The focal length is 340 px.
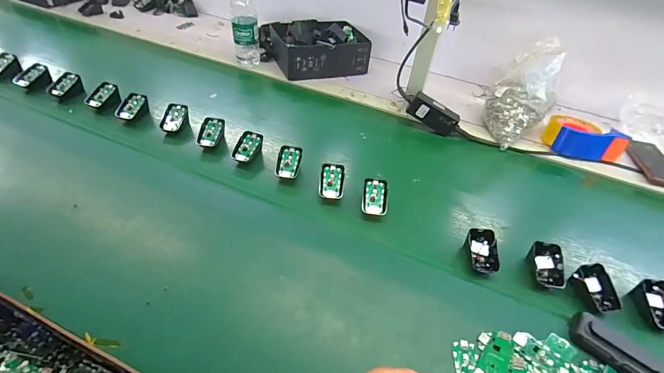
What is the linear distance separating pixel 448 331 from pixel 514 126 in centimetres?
52.3

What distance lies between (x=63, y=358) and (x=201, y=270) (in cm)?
23.5

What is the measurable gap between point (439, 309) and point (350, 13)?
957 mm

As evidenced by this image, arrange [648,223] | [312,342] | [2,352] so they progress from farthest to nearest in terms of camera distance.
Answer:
[648,223] > [2,352] > [312,342]

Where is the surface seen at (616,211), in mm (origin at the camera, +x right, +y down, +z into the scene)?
(616, 53, 733)

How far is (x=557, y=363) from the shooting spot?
1.408ft

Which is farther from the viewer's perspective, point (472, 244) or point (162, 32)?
point (162, 32)

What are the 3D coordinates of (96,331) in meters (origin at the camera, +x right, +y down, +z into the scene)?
(-0.298, 0.184, 0.429)

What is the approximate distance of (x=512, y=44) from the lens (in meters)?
1.116

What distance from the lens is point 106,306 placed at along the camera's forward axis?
1.486ft

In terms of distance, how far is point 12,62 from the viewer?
851 mm

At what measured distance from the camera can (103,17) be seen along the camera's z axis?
45.41 inches

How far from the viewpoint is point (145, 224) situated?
543 millimetres

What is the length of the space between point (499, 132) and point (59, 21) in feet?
4.815

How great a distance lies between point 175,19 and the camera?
1.203m

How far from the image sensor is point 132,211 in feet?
1.828

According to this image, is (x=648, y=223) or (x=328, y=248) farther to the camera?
(x=648, y=223)

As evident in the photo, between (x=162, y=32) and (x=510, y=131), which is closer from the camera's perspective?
(x=510, y=131)

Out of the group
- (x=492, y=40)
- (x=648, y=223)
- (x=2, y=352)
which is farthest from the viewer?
(x=492, y=40)

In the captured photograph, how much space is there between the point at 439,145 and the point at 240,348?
2.034 feet

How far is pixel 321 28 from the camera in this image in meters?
0.977

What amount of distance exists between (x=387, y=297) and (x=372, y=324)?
4.7 cm

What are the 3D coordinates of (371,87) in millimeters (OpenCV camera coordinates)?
(110, -276, 942)
